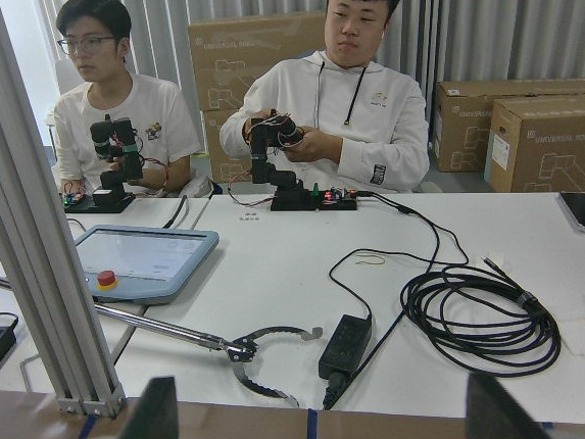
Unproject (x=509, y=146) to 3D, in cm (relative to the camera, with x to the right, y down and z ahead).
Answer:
(113.4, -38.1, 249.3)

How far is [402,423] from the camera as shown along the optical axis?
0.494 m

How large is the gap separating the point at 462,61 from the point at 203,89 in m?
1.640

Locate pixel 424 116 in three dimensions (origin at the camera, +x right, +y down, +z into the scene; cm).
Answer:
(38.5, -30.1, 139.5)

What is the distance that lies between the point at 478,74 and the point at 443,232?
8.045 feet

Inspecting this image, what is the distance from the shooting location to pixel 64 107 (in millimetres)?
1401

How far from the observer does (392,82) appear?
4.523 feet

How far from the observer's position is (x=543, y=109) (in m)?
2.452

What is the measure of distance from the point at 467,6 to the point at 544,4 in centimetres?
46.5

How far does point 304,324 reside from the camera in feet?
2.446

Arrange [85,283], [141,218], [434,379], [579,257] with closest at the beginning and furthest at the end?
[85,283], [434,379], [579,257], [141,218]

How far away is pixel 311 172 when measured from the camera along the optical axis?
1.360 meters

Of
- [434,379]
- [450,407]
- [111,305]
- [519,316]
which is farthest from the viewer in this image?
[111,305]

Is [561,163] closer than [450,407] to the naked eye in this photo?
No

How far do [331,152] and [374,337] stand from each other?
0.686 m

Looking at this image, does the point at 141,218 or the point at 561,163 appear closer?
the point at 141,218

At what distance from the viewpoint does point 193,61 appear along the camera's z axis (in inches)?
106.67

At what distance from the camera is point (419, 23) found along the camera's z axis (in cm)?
293.0

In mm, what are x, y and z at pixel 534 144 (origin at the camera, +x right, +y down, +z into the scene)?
(1213, -377, 2397)

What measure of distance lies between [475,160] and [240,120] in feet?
6.428

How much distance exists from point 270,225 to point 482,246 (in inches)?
16.87

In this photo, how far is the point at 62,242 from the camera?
0.425 metres
